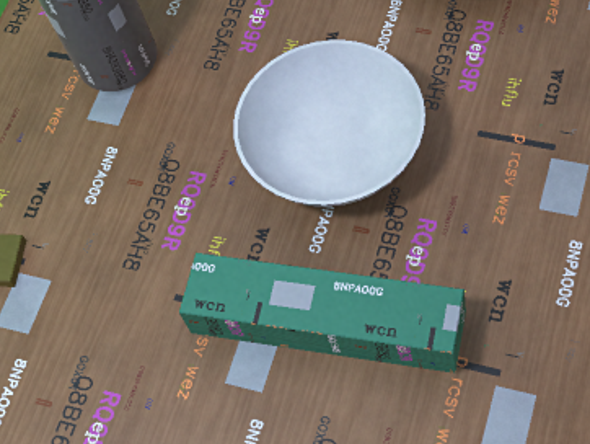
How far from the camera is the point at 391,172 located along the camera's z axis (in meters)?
0.855

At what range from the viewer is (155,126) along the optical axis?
93.0 centimetres

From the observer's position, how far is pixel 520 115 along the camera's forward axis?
88.5cm

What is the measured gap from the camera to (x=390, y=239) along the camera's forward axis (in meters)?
0.855

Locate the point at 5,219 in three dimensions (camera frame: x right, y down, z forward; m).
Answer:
(-0.216, -0.002, 0.912)

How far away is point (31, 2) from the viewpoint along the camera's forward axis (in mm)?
1006

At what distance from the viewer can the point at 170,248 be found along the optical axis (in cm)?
87.9

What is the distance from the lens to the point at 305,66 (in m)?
0.899

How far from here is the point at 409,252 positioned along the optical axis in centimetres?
84.8

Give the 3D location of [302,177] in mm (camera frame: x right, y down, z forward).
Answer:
(5, -33, 884)

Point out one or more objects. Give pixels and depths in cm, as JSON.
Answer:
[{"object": "bowl", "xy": [330, 123], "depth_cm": 90.2}, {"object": "jar", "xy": [88, 2], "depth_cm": 84.9}, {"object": "block", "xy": [5, 260], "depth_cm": 88.2}]

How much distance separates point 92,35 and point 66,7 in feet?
0.115
